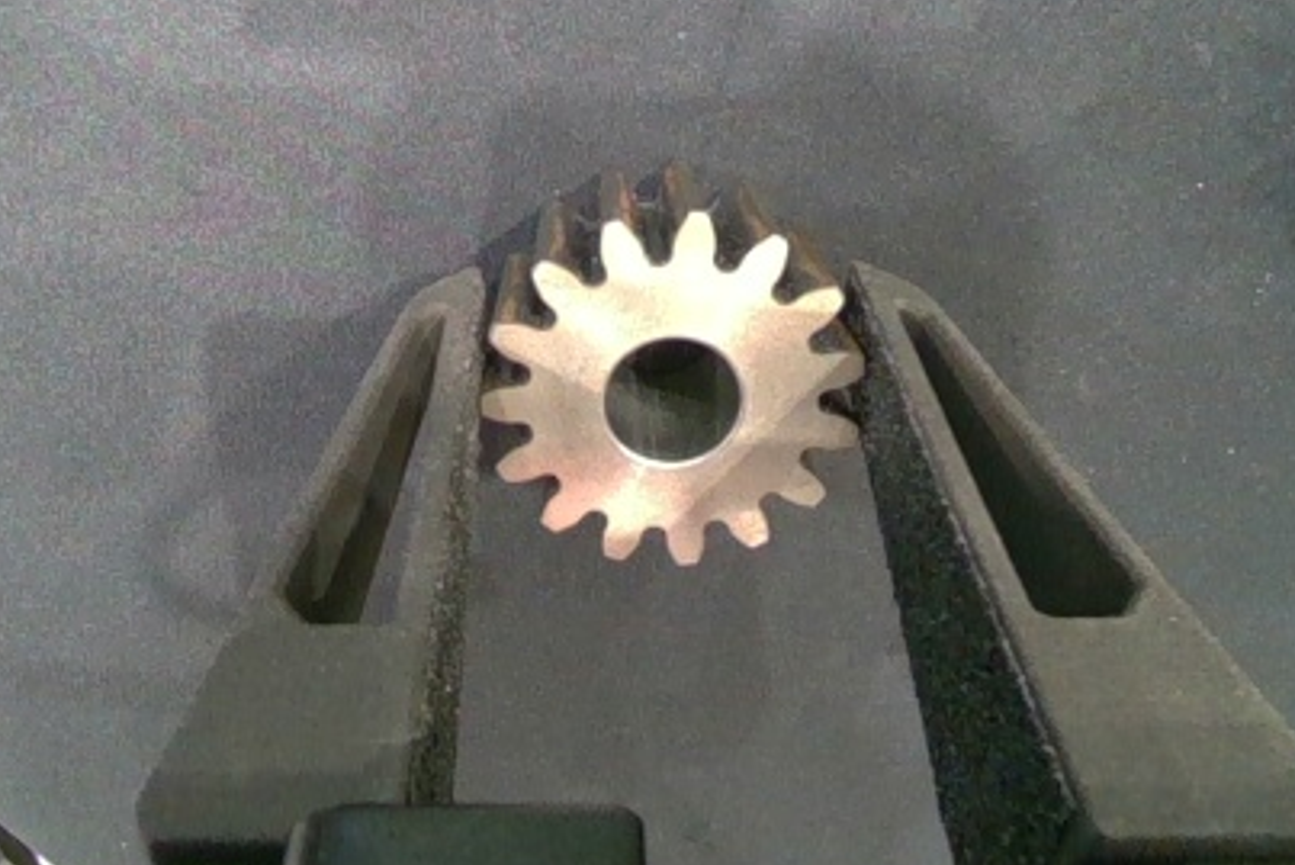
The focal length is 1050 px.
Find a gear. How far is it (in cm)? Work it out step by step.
Pixel: (711, 419)
Edge pixels: (497, 349), (852, 382)
Span in the image = sqrt((852 - 497)^2 + (382 - 349)^2) = 357 px
Actual span ≈ 3.9 cm
Depth = focal length * actual span / span in the image = 1050 * 3.9 / 357 = 11.5 cm
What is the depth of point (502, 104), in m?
0.124
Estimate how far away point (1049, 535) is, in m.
0.086
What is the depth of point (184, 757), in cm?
6.6
